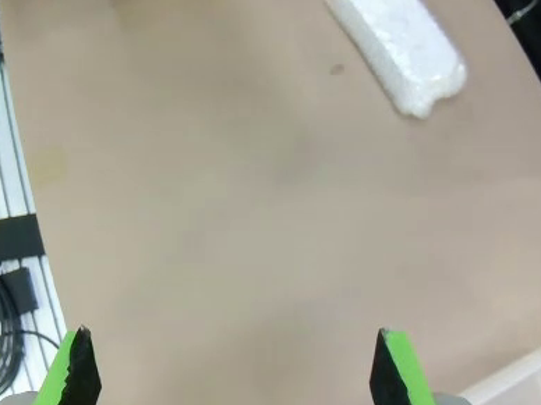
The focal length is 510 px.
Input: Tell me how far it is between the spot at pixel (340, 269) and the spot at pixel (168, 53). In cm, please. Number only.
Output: 29.7
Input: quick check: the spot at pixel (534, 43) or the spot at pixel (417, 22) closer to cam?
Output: spot at pixel (417, 22)
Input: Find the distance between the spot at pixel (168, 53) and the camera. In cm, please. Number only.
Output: 53.6
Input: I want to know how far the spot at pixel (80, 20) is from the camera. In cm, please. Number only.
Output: 54.5
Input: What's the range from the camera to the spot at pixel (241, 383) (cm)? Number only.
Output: 46.1
